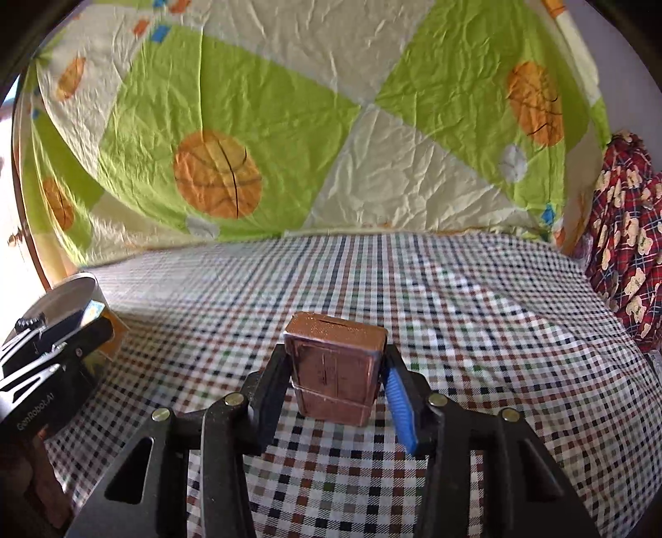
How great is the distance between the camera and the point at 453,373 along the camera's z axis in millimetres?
174

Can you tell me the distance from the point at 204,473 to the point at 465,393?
6.92 inches

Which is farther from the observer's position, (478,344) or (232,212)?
(232,212)

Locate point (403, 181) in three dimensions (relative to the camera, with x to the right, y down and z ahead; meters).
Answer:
(0.104, -0.154, 0.349)

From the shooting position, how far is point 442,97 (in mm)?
269

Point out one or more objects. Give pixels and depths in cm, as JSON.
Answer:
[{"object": "copper case", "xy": [335, 368], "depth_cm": 10.8}, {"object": "cloth", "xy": [476, 315], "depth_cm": 23.0}]

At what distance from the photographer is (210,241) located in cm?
43.1

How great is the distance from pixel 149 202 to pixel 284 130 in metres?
0.289

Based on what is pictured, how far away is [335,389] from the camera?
0.114 meters

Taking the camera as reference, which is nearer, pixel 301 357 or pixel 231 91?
pixel 301 357

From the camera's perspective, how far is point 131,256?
1.447 ft

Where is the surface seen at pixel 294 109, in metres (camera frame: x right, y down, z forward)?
(-0.055, -0.245, 0.290)

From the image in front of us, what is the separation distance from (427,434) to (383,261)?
279 millimetres

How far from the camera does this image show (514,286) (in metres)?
0.264

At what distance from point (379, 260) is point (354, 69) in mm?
278

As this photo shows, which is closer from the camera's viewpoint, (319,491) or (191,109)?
(319,491)

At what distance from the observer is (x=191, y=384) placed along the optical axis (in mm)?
181

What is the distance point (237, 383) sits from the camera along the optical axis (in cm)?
18.4
